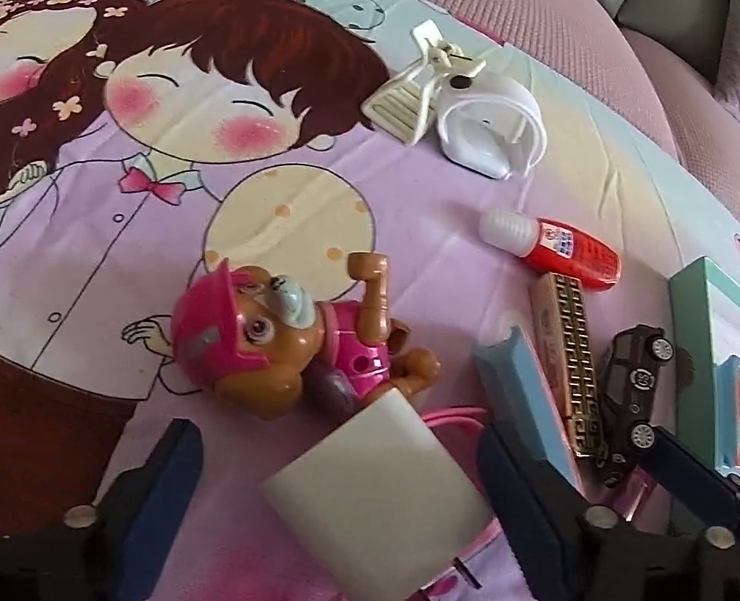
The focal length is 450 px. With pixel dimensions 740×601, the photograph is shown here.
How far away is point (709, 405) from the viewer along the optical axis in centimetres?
17.2

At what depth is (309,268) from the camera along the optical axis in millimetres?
161

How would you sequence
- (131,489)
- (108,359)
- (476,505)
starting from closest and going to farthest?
(131,489), (476,505), (108,359)

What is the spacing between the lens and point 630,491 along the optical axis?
0.530ft

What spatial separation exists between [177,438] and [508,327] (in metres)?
0.14

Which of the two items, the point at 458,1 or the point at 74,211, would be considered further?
the point at 458,1

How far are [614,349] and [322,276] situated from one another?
131 mm

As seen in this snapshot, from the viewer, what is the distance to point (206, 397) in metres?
0.13

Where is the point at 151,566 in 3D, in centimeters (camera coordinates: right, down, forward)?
(-4.1, 5.1, 6.8)

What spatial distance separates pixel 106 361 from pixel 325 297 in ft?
0.25

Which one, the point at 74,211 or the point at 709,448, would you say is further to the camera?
the point at 709,448

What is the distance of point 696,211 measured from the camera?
0.30 metres

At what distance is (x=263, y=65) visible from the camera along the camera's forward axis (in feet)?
0.63

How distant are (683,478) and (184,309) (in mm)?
184

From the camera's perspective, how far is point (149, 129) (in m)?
0.16

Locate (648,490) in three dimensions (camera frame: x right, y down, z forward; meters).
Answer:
(0.131, 0.086, 0.167)

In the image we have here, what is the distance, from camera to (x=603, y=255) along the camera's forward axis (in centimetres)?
19.7

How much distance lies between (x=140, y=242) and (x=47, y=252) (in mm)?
35

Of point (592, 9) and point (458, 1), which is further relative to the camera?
point (592, 9)

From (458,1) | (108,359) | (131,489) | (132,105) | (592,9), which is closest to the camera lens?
(131,489)

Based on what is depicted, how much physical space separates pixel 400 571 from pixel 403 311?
0.10 metres

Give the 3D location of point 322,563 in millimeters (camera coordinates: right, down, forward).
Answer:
(-10, 60, 90)

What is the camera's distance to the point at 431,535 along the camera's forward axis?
0.302 feet
